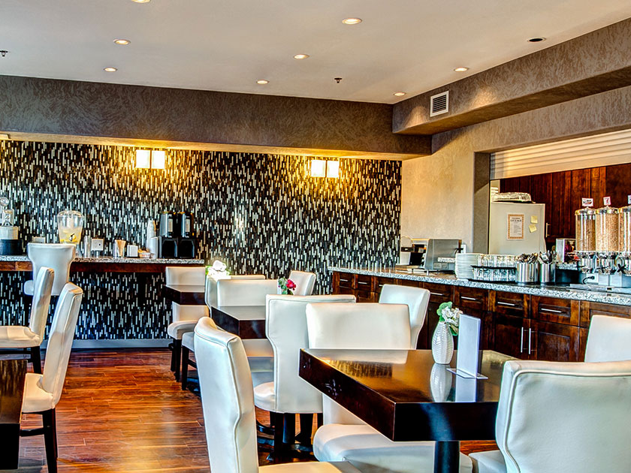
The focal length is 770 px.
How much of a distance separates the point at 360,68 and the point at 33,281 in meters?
3.19

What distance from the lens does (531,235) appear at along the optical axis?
25.9 feet

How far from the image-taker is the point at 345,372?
89.8 inches

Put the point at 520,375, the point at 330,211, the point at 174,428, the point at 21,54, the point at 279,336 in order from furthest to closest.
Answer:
the point at 330,211
the point at 21,54
the point at 174,428
the point at 279,336
the point at 520,375

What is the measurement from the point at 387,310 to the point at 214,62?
3485 mm

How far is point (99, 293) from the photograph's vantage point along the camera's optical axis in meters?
7.48

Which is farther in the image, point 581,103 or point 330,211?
point 330,211

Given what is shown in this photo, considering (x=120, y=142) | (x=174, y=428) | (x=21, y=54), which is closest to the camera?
(x=174, y=428)

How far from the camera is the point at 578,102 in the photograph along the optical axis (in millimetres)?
6230

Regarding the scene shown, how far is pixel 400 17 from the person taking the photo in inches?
196

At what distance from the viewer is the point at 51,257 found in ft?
20.3

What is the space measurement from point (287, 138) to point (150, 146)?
1.36m

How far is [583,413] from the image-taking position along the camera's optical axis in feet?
5.98

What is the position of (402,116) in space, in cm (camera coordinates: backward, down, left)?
(-782, -118, -83)

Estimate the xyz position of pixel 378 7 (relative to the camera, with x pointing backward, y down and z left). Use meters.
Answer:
(-4.78, -1.38, -0.37)

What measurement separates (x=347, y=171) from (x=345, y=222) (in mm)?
558

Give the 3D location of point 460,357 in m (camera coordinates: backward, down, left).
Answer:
(-2.45, 0.37, -0.43)

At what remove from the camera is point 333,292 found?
27.0 ft

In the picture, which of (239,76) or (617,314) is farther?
(239,76)

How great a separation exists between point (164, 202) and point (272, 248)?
50.5 inches

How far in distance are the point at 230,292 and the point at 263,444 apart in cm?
123

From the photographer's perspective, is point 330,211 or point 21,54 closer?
point 21,54

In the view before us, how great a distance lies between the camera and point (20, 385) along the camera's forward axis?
185 centimetres
